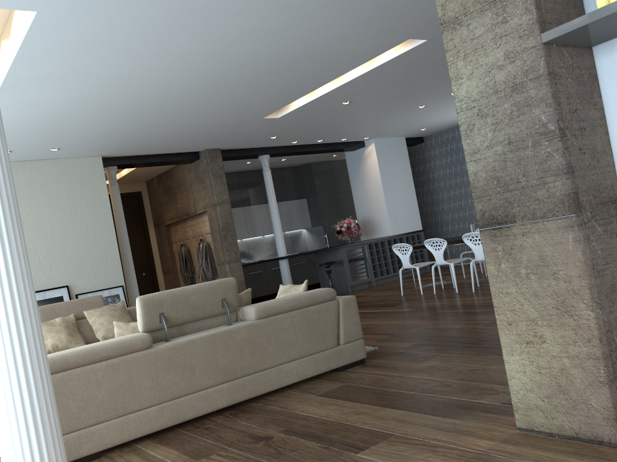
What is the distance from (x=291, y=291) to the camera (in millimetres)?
5454

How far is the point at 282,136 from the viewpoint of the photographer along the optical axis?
10.3 metres

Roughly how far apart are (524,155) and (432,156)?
11220 millimetres

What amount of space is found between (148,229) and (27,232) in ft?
13.4

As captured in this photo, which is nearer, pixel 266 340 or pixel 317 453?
pixel 317 453

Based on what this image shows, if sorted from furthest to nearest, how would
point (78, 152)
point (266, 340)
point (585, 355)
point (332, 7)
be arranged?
point (78, 152) → point (332, 7) → point (266, 340) → point (585, 355)

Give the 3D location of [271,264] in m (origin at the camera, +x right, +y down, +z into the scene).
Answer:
(-0.82, 0.75, 13.35)

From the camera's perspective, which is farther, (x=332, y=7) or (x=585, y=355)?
(x=332, y=7)

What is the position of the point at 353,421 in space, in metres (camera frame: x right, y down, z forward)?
(0.27, 1.13, 3.55)

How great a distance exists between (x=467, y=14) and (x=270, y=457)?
8.05ft

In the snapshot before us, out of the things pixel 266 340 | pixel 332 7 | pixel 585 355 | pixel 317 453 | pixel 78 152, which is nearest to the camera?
pixel 585 355

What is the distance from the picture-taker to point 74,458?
12.0 ft

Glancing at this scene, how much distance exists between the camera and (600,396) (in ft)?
8.33

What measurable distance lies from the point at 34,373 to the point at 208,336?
8.00 ft

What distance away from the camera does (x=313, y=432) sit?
3487 mm

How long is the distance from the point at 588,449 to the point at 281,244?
899 cm

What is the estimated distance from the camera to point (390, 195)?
1259 centimetres

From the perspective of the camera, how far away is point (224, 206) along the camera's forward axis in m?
10.3

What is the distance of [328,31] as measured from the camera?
18.3 ft

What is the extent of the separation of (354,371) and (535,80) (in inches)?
117

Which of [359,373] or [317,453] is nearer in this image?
[317,453]

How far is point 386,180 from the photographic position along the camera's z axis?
12.6 meters

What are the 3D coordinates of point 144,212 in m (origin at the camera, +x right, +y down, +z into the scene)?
(-3.41, -0.39, 12.50)
